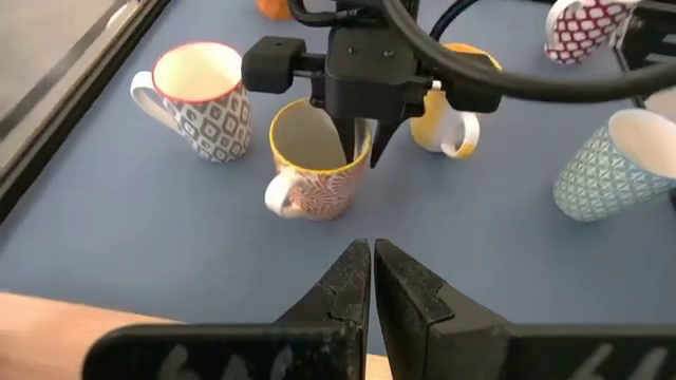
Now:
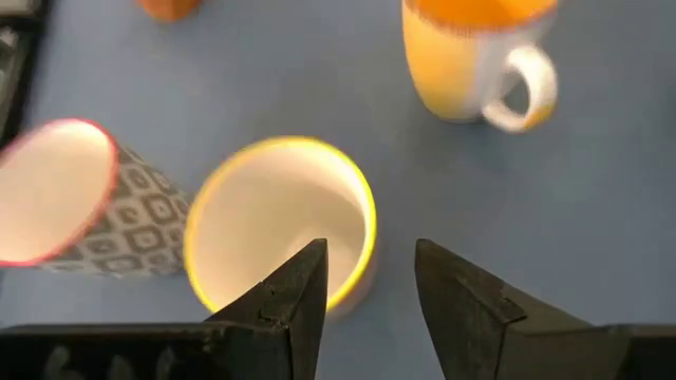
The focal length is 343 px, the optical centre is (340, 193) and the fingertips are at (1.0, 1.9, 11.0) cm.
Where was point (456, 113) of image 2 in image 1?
[429, 146]
